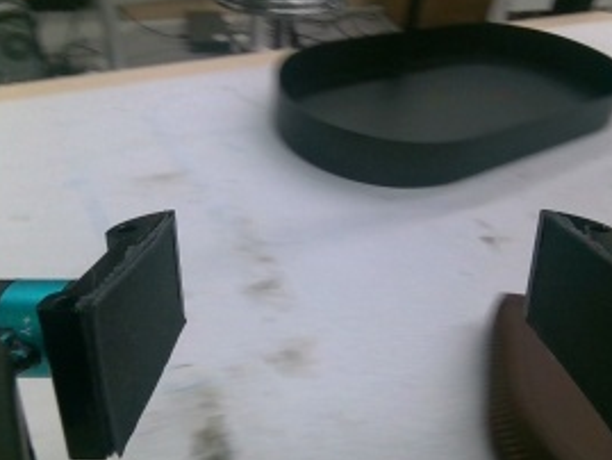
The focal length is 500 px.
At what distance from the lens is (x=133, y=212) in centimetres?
25.2

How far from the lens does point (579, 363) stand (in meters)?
0.089

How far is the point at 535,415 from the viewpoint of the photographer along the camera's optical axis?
0.168 m

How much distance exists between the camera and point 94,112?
1.085 feet

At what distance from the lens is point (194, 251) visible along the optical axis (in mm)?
233

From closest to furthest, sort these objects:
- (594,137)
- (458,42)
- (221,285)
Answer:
(221,285)
(594,137)
(458,42)

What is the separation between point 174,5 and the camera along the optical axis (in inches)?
86.39

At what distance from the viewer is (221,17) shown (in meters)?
2.256

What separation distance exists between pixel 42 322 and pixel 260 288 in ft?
0.496

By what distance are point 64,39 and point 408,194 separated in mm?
2065

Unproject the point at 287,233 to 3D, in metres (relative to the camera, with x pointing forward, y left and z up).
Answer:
(0.248, 0.009, -0.002)

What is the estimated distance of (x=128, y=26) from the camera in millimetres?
2182

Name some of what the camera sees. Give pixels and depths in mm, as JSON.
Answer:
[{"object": "pouch", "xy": [560, 447], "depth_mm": 159}]

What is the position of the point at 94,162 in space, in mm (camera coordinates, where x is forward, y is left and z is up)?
(285, 122, 39)

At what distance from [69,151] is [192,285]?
0.137 m

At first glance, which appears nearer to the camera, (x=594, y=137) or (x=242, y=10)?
(x=594, y=137)

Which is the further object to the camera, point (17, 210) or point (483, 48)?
point (483, 48)
